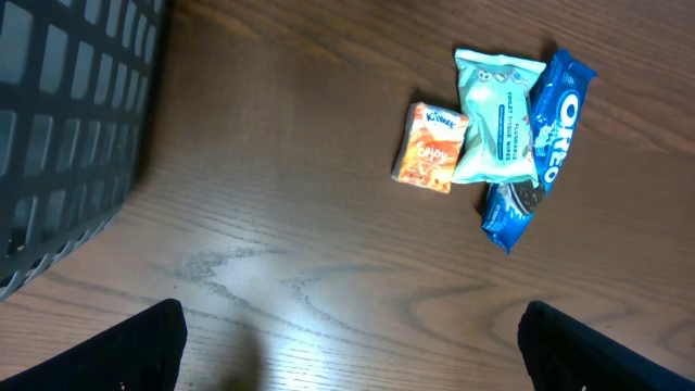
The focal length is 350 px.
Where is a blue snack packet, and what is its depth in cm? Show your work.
Position in the image: (515, 199)
Endpoints: (495, 243), (578, 62)
Size in the image = √((578 - 495)² + (243 - 62)²) = 199 px
Physical size ≈ 18.7 cm
Distance from the camera = focal length × physical size / size in the image = 350 × 18.7 / 199 = 32.9 cm
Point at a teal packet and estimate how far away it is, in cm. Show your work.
Position in the image: (497, 77)
Endpoints: (497, 182), (500, 55)
Size in the image = √((500 - 497)² + (182 - 55)²) = 127 px
Physical size ≈ 11.7 cm
Distance from the camera = focal length × physical size / size in the image = 350 × 11.7 / 127 = 32.2 cm
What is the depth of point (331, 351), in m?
0.355
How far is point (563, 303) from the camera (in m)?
0.391
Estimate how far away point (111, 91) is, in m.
0.198
